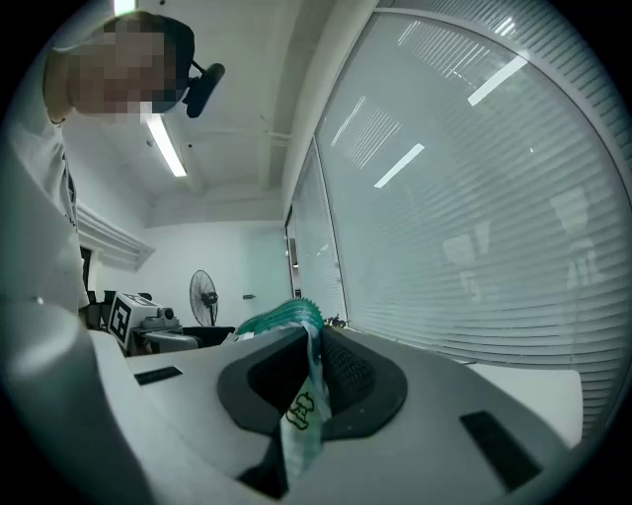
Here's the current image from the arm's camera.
> Kindly provide the distance between the spot at pixel 275,229 and the spot at pixel 234,178. Answer in m. Roughly is fine.
1.4
> Compared with the spot at pixel 275,229, is the spot at pixel 300,340 farther from the camera? Yes or no?
no
> Estimate depth: the spot at pixel 234,178. Answer in m. Roughly is fine.
2.7
> Which lies at the greater depth: the spot at pixel 300,127 or the spot at pixel 248,212?
spot at pixel 248,212
> Guess how far the spot at pixel 219,185 is from the lens. Answer in m. Roughly is fine.
2.7
> distance from camera to the spot at pixel 393,182? Answer in m. Roughly is fine.
0.5
> What's the 3D distance the spot at pixel 300,127 to the spot at pixel 219,185? Answer in m. Roughly is fine.
2.3
